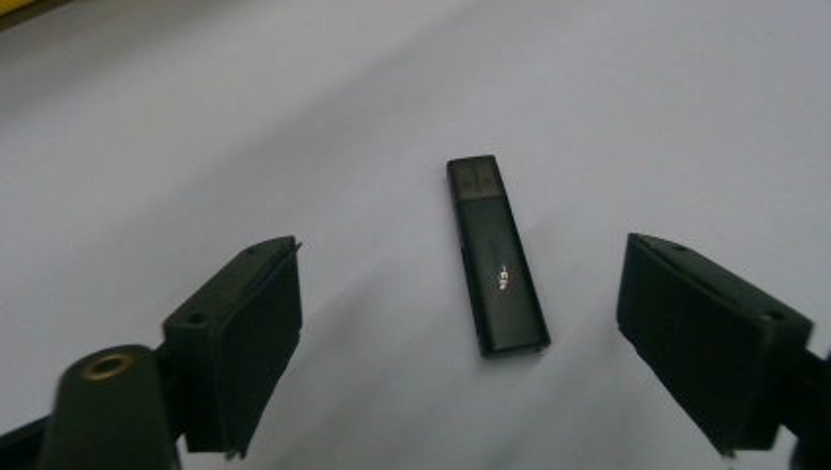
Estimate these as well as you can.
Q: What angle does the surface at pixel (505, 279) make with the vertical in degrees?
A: 88
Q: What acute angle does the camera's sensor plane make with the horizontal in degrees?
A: 25
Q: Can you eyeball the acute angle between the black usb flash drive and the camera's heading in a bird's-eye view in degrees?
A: 10
